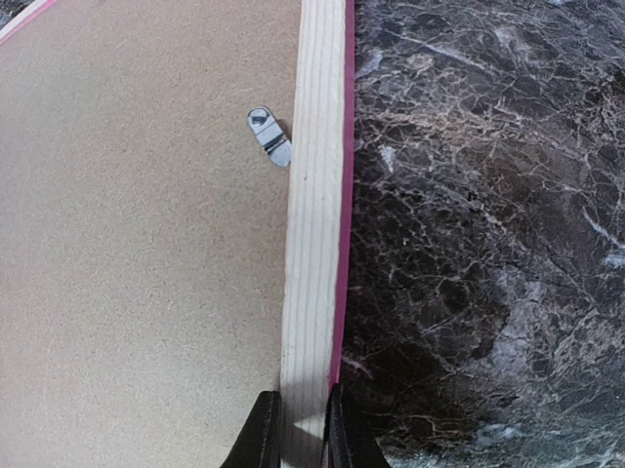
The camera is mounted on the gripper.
Give me the depth of the spot at (61, 94). Use millimetres.
Answer: about 136 mm
How much distance separates the camera from the spot at (493, 47) in millimetres?
Answer: about 91 mm
Compute the depth difference, the spot at (93, 122) minus the spot at (332, 262). Use millimetres.
Answer: about 36 mm
Distance of the spot at (253, 274) from the lens in millimetres?
Answer: about 107 mm
